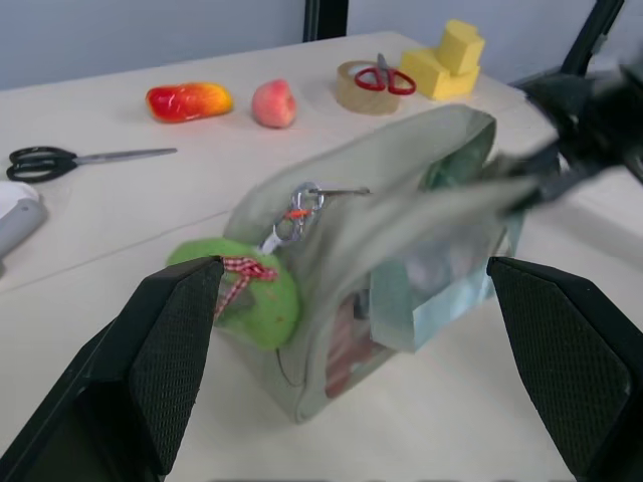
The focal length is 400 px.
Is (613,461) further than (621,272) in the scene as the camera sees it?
No

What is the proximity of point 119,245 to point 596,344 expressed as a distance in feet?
1.225

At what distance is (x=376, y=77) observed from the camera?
22.81 inches

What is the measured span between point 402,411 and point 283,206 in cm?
17.3

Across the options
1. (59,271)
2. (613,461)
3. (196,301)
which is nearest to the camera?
(613,461)

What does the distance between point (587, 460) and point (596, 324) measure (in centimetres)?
2.3

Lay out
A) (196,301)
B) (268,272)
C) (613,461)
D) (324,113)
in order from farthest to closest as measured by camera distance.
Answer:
(324,113) → (268,272) → (196,301) → (613,461)

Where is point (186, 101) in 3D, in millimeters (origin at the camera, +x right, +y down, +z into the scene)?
(-170, -179, 498)

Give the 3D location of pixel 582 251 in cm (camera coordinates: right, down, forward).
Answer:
(27.8, 0.9, 41.7)

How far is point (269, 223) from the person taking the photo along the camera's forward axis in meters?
0.206

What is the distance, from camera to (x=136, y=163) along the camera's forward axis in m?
0.449

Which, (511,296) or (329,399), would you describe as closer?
(511,296)

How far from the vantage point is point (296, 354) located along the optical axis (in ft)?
0.677

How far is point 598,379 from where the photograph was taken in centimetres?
6.3

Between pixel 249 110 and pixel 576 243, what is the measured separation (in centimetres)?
44.3

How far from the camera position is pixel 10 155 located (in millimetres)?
424

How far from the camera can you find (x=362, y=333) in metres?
0.219

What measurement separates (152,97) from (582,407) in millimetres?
533

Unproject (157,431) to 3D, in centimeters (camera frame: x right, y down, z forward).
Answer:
(-2.7, 3.1, 6.5)

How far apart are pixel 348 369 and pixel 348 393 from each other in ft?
0.190

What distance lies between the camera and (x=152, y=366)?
64 mm

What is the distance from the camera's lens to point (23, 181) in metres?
0.405

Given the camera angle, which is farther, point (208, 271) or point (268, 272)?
point (268, 272)
